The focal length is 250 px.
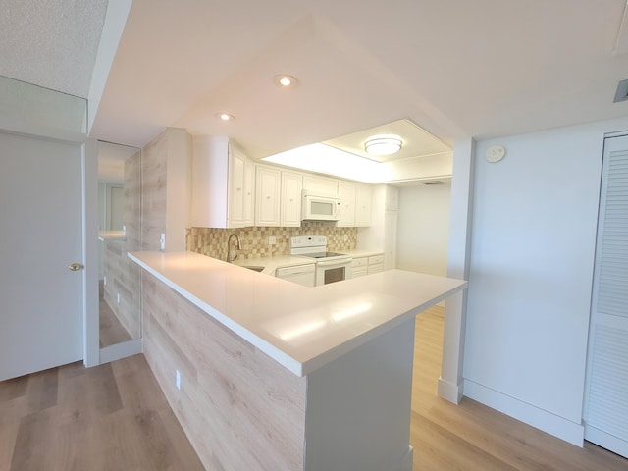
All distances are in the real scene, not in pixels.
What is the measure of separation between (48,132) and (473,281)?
150 inches

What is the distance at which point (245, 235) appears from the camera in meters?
3.48

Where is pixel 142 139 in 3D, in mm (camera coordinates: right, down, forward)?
(-1614, -902, 2381)

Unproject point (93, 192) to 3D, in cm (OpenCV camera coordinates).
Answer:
(-206, -40, 237)

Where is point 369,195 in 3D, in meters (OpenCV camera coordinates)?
(1.09, -0.78, 4.96)

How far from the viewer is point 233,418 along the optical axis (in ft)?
3.85

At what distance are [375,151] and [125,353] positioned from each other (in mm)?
3580

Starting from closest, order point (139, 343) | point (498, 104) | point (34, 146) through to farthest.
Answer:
1. point (498, 104)
2. point (34, 146)
3. point (139, 343)

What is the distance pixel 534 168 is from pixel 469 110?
0.78 m

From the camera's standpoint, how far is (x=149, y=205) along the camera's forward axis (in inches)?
97.0

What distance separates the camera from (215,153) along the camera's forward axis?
234cm

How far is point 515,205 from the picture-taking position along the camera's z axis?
6.36 feet

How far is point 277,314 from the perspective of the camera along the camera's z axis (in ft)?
3.04

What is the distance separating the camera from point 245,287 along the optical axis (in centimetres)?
129

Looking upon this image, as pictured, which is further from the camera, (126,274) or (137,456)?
(126,274)

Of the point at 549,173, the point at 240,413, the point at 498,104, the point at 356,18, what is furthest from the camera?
the point at 549,173

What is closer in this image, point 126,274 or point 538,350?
point 538,350

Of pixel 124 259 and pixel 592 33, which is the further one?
pixel 124 259

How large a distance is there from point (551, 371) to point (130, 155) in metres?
4.21

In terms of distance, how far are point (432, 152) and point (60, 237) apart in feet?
14.5

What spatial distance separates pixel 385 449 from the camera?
4.14 feet

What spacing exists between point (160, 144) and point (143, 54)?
128cm

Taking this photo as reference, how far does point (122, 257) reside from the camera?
2.84 metres
